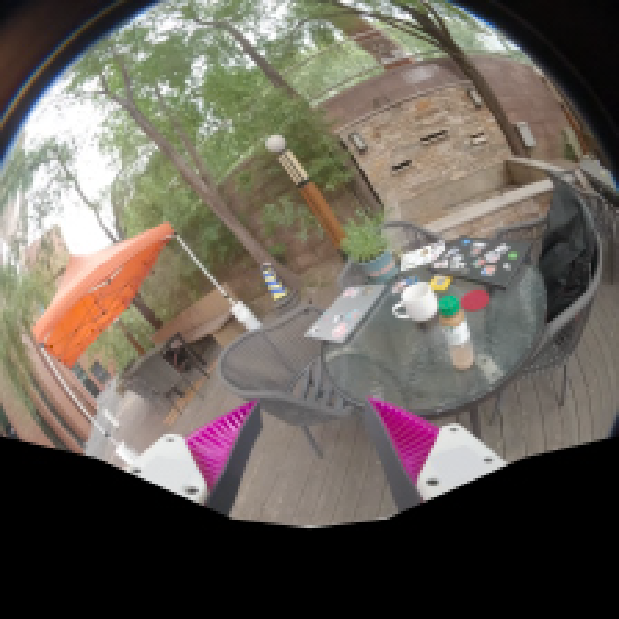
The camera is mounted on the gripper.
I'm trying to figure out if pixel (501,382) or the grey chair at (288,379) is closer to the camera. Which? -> Pixel (501,382) is nearer the lens.
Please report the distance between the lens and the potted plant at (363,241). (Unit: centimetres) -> I'd say 91 centimetres.
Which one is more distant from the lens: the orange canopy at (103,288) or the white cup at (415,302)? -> The orange canopy is the more distant one.
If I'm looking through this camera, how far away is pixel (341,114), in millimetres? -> It's roughly 2701 millimetres from the lens.
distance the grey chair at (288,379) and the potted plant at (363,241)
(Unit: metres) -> ~0.83 metres
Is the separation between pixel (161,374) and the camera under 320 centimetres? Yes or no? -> yes
